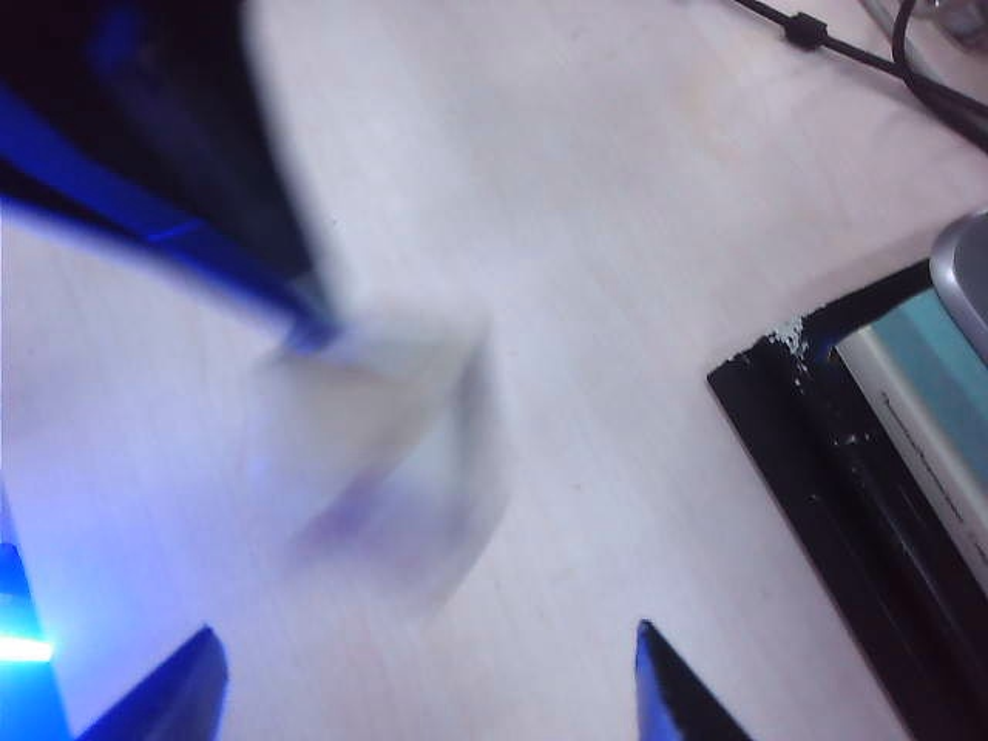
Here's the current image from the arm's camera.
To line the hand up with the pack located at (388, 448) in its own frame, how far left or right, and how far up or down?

2.0in to the left / 5.0in down

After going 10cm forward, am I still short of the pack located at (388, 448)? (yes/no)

Yes

